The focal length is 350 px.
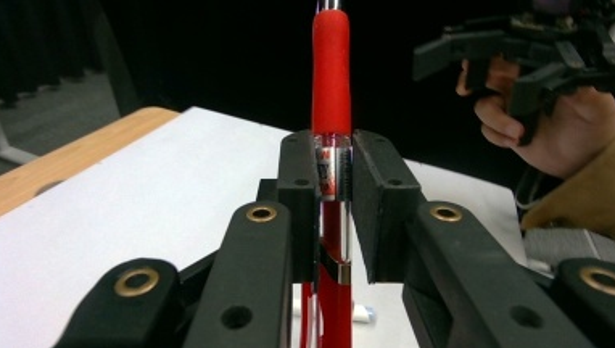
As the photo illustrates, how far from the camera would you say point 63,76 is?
2.131m

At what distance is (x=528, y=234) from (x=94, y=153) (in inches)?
21.80

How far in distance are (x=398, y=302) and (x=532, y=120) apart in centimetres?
20.8

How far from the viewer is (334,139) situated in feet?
0.314

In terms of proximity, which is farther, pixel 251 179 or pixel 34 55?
pixel 34 55

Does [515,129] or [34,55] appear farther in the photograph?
[34,55]

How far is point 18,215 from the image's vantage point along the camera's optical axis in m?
0.348

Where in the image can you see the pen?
(330, 81)

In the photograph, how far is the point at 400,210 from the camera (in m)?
0.077

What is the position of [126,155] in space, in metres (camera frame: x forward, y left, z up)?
(0.454, 0.236, 0.024)

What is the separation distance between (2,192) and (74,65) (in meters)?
2.202

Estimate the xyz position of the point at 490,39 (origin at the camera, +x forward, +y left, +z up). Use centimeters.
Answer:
(29.1, -15.3, 11.2)

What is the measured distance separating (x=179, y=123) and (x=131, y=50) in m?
0.929

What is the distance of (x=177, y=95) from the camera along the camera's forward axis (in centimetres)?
125.1

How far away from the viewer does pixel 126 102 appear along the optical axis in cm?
141.7

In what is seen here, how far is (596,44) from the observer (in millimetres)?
246

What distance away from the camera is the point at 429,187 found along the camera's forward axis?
449 millimetres

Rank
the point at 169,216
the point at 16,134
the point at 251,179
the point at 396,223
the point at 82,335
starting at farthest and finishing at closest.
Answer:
the point at 16,134
the point at 251,179
the point at 169,216
the point at 396,223
the point at 82,335
